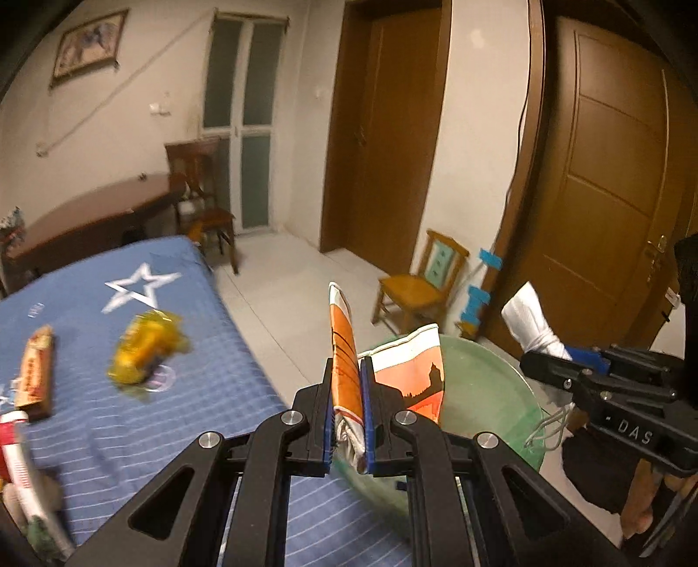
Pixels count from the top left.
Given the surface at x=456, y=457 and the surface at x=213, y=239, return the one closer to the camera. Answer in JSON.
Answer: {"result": "surface at x=456, y=457"}
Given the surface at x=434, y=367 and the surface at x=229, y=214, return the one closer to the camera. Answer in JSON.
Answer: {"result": "surface at x=434, y=367"}
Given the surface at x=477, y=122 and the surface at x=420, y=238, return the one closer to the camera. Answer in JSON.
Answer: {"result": "surface at x=477, y=122"}
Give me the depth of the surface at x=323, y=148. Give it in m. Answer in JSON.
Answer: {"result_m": 1.72}
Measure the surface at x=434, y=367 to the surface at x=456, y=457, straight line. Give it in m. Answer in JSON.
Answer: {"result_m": 0.06}
